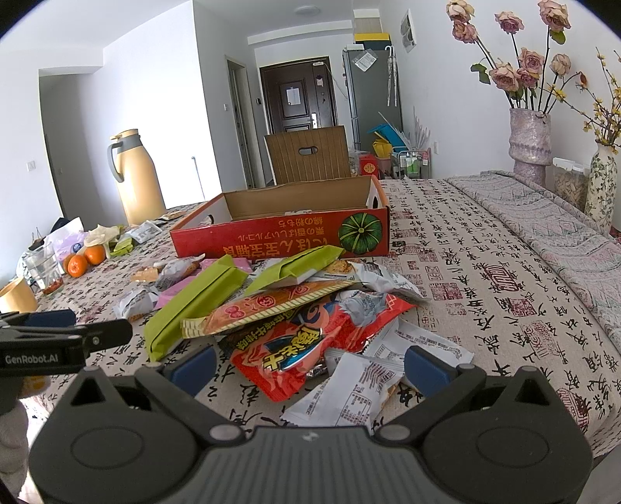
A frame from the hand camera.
### Tell me the distance from the viewpoint to the spot at x=78, y=241. Give it in mm.
roughly 570 mm

### What's the distance to the spot at x=434, y=260 from the camera position, in mm?
roughly 361 mm

### At what distance from the camera does the spot at x=134, y=106 appear, in mm?
roughly 2355 mm

### If I'm looking through this camera, how far away is the spot at x=273, y=359, in mm?
roughly 208 mm

### How far is the spot at x=134, y=106 located from the spot at x=273, y=359, in mm?
roughly 3527 mm

### Would you say the spot at x=471, y=387 or the spot at x=264, y=413 is farther from the camera?
the spot at x=264, y=413

### What distance separates the spot at x=344, y=96 from the camera, in mm?
roughly 4056 mm

### How far do you reckon the spot at x=344, y=96 is from the spot at x=264, y=413, in mm?
roughly 4996 mm

